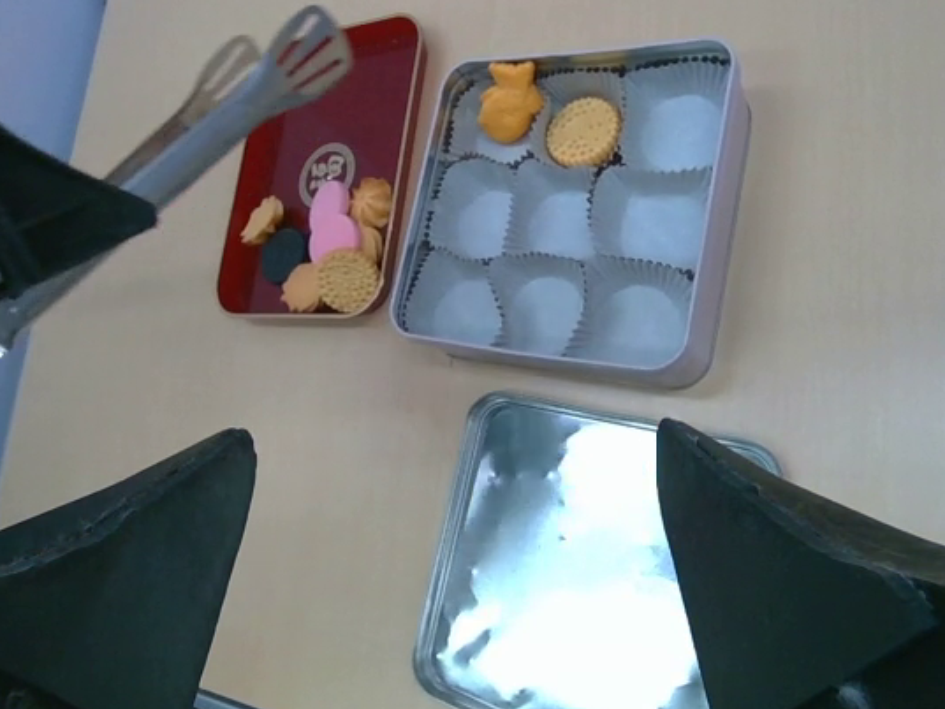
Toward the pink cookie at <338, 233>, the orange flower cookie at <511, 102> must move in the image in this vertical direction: down.
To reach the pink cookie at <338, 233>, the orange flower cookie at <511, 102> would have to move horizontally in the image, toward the left.
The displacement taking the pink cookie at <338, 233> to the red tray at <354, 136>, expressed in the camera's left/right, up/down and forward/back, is 0.2 cm to the right, 8.5 cm up and 5.2 cm forward.
